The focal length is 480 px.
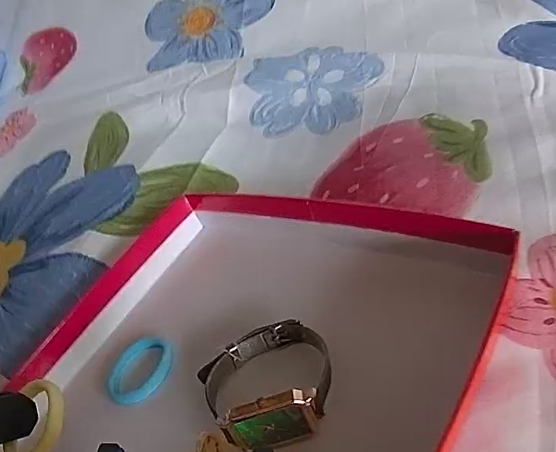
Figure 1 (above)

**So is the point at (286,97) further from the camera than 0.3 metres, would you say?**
yes

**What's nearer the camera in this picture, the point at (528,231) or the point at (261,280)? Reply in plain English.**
The point at (528,231), by the look of it.

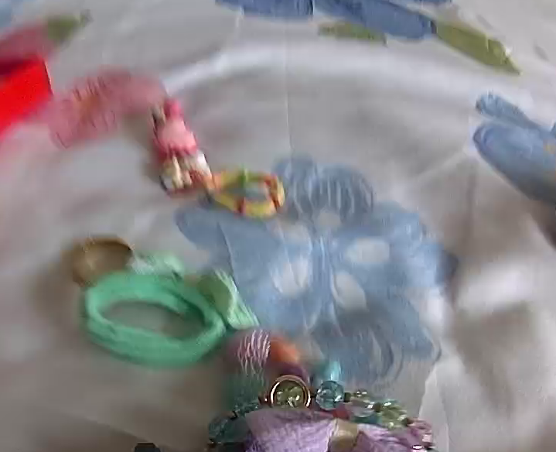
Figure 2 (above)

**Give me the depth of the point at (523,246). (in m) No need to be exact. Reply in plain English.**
About 0.19 metres.

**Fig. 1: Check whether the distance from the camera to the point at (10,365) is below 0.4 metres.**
yes

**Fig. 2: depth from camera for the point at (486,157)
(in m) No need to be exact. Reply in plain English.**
Close to 0.24 metres.

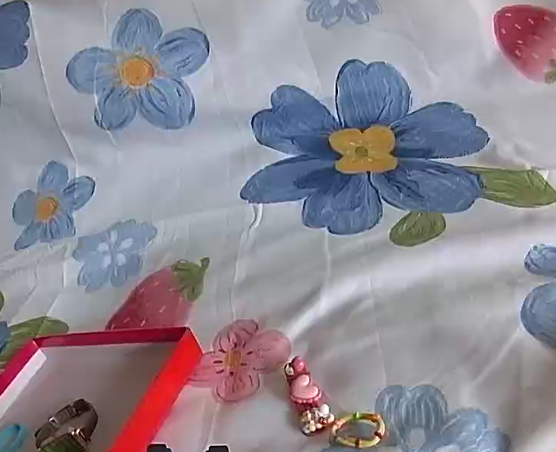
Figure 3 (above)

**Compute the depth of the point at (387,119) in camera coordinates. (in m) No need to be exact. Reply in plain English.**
0.56 metres or so.

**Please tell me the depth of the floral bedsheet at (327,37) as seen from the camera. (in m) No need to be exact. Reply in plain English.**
I'd say 0.56 metres.

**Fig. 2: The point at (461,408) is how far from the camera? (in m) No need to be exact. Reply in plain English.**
The point at (461,408) sits about 0.14 metres away.

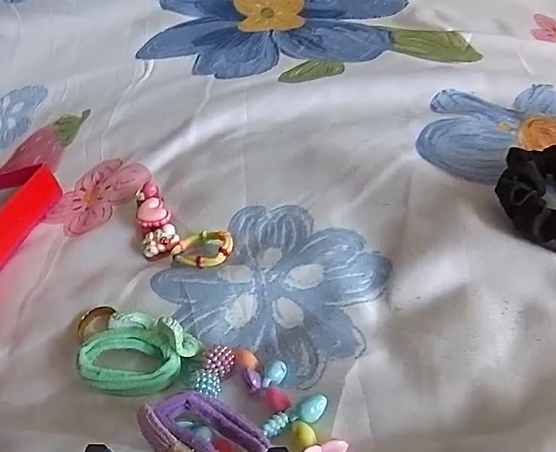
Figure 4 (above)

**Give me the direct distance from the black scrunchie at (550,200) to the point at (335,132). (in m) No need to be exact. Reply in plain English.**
Around 0.14 metres, point to point.

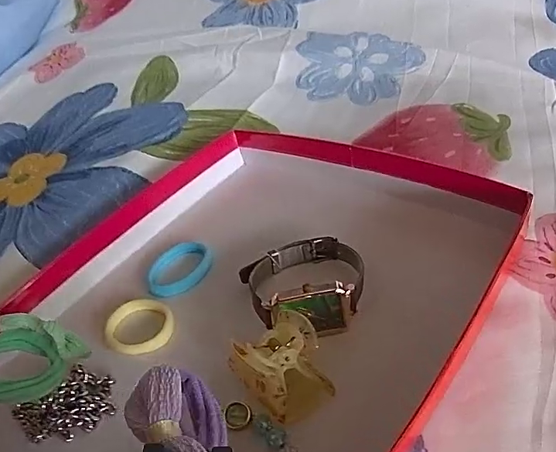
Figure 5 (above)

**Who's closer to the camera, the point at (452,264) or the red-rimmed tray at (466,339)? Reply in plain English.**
That would be the red-rimmed tray at (466,339).

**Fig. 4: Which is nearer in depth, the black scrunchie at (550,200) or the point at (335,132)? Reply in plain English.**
It looks like the black scrunchie at (550,200) is nearer.

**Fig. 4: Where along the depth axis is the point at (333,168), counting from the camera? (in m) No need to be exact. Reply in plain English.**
0.27 metres.

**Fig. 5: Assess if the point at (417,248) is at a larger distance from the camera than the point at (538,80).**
no

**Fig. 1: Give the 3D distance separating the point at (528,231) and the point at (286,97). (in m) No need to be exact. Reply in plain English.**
Just about 0.22 metres.

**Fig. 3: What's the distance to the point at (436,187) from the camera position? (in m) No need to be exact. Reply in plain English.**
I'd say 0.46 metres.

